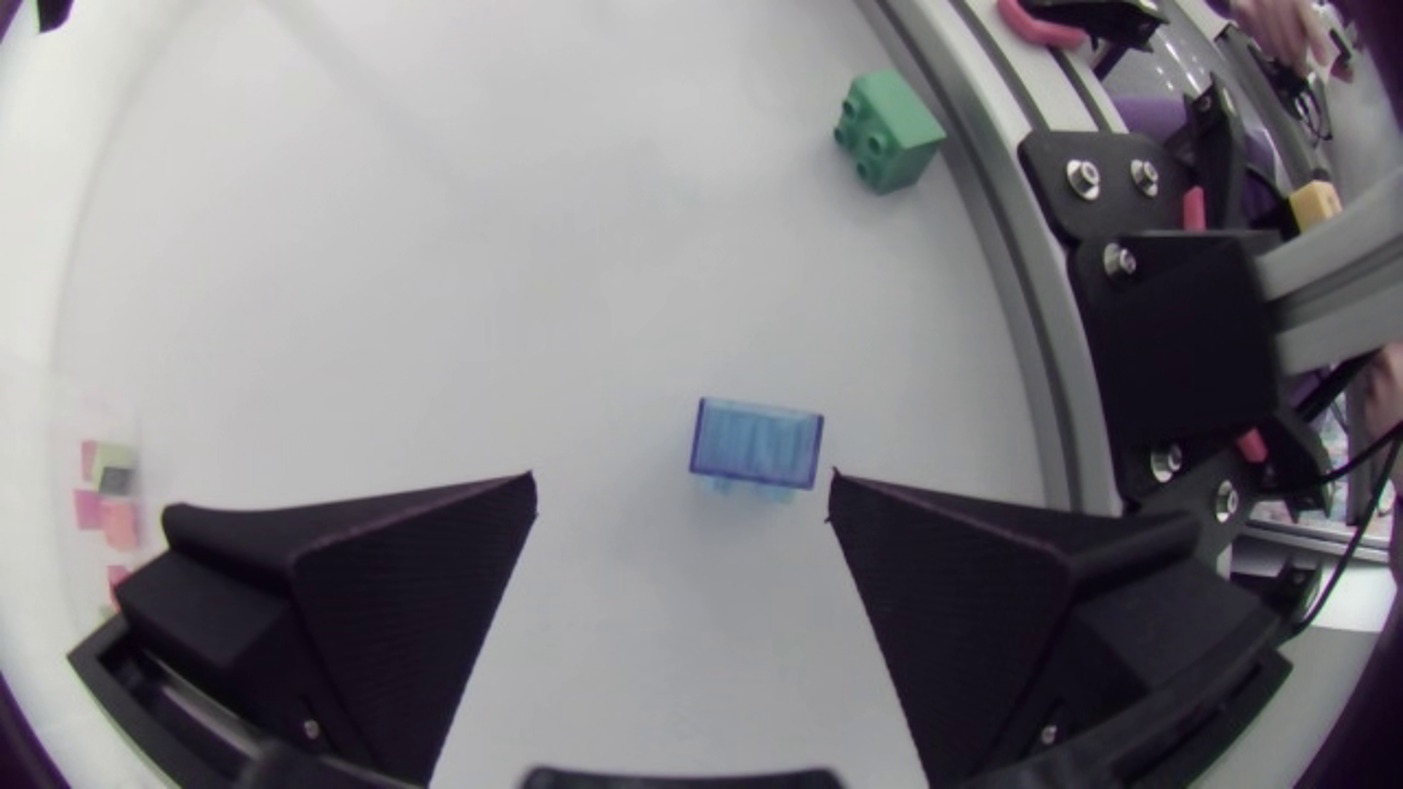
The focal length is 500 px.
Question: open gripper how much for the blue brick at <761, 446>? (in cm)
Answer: 1.9cm

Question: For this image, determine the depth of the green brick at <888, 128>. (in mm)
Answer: 134mm

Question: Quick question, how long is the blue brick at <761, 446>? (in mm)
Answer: 31mm

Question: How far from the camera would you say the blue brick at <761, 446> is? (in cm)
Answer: 11.9cm

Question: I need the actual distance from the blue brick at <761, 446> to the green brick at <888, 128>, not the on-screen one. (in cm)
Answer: 10.5cm

